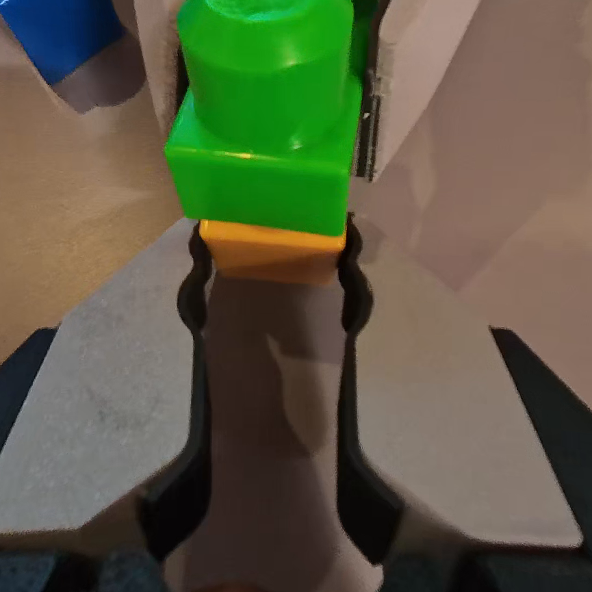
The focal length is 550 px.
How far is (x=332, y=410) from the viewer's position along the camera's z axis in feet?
0.53

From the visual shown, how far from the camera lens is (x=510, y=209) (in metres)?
0.18

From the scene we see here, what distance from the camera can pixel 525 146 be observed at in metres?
0.18

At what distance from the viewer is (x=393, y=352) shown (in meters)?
0.09

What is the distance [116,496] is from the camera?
68 mm

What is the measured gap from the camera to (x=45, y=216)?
168 mm

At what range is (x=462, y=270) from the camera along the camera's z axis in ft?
0.57

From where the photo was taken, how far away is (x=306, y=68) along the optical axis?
77mm
